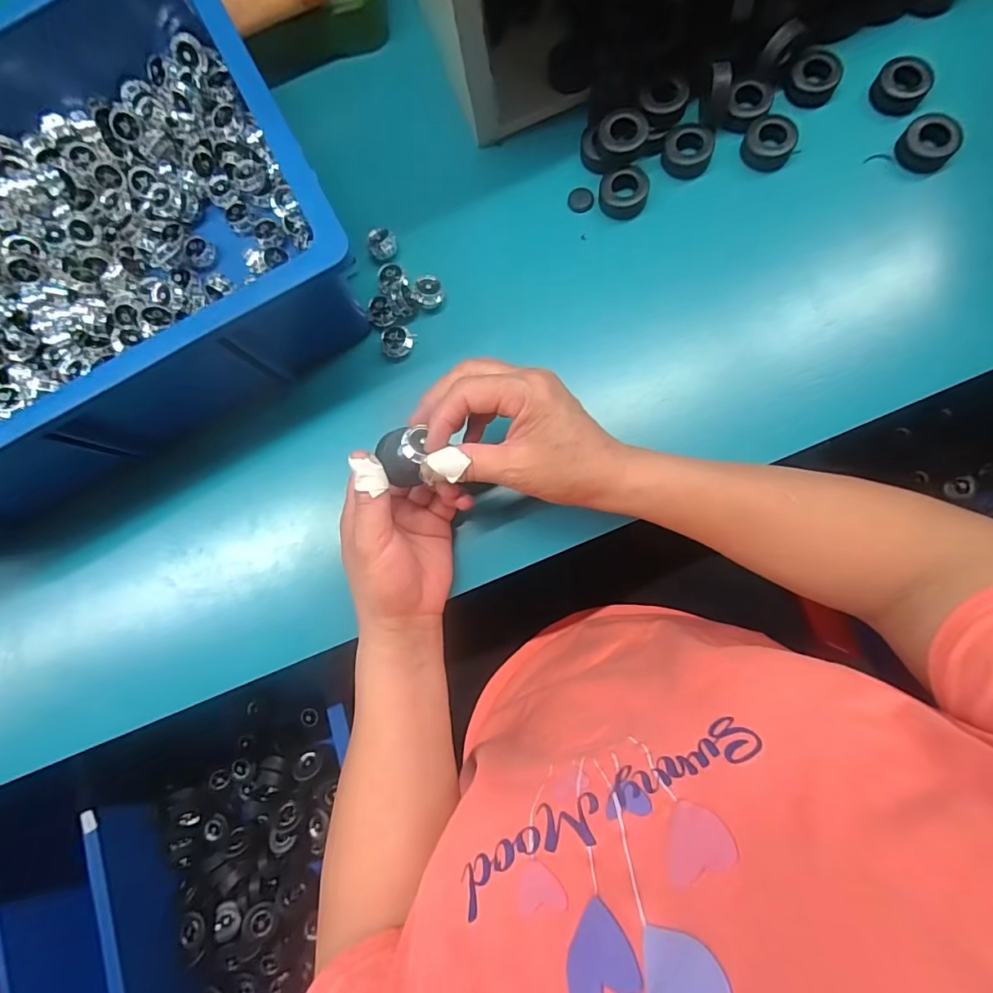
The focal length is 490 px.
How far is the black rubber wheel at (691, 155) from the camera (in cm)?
39.9
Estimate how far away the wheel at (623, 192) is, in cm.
39.1
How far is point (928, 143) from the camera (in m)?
0.371
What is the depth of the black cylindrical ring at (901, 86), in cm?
39.1
